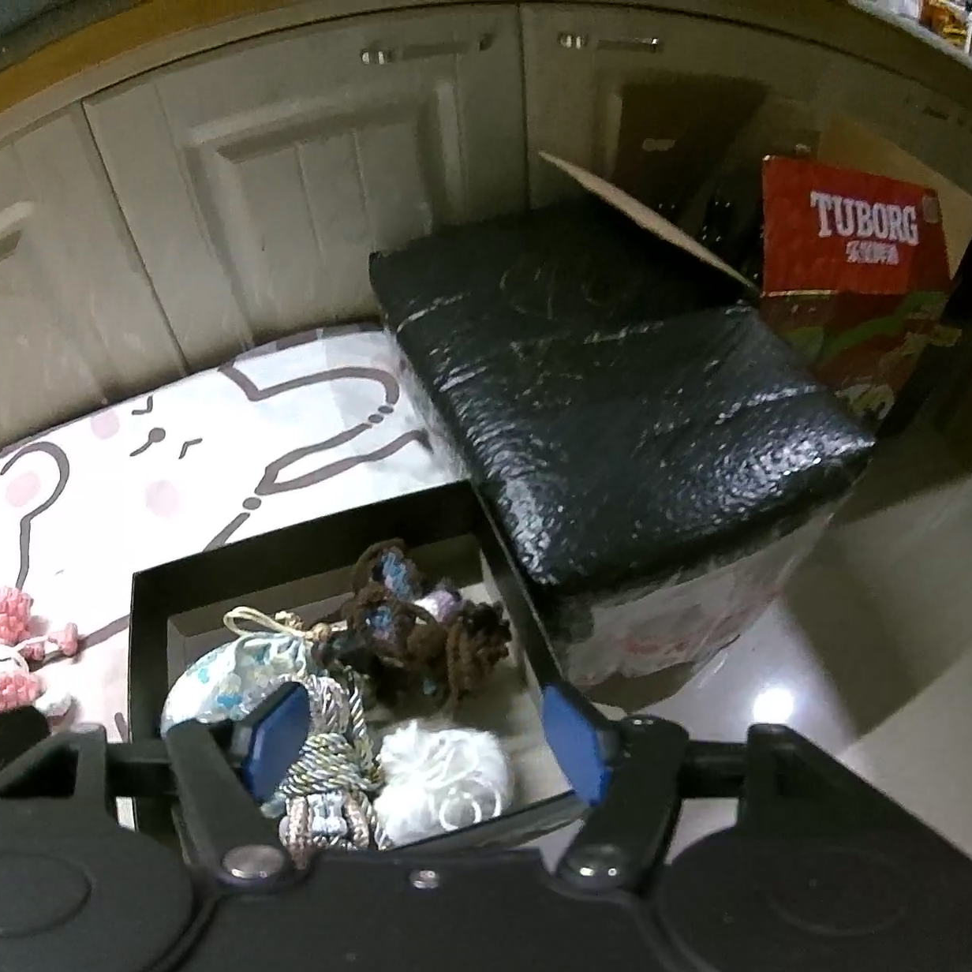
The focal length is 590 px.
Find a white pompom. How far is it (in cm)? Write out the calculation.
Position in the image: (446, 769)
Endpoints: (383, 785), (513, 771)
Size in pixels = √((513 - 383)² + (785 - 771)²) = 131 px
True size ≈ 5.8 cm
Distance = focal length · true size / size in pixels = 590 · 5.8 / 131 = 26.1 cm
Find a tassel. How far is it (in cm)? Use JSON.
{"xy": [332, 757], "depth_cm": 24.7}
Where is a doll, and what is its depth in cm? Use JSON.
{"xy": [5, 655], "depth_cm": 30.6}
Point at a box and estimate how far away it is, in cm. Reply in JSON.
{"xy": [147, 631], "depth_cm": 29.1}
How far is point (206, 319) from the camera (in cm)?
48.5
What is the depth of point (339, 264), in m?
0.482
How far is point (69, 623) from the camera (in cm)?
34.5
